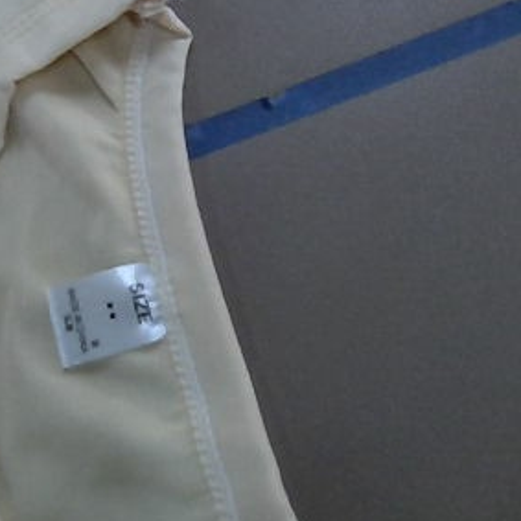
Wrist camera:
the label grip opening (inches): 1.0
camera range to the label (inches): 8.0
